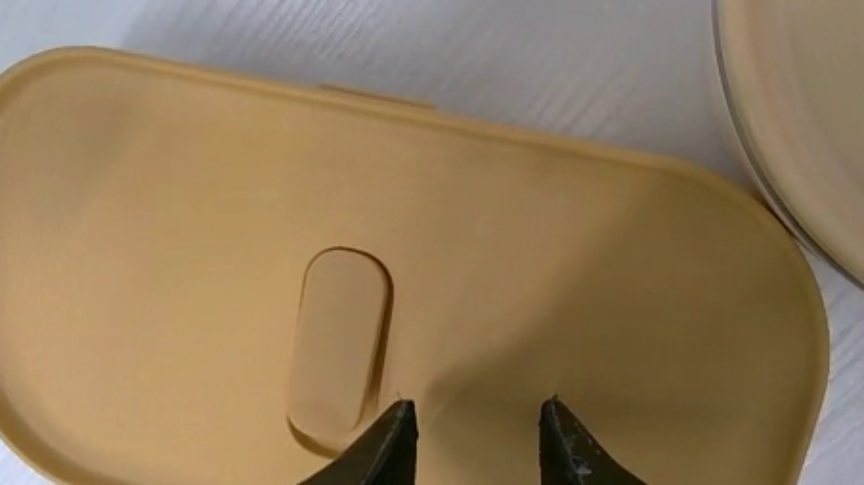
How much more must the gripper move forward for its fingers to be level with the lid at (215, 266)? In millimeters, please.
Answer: 30 millimeters
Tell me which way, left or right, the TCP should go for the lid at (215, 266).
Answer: Left
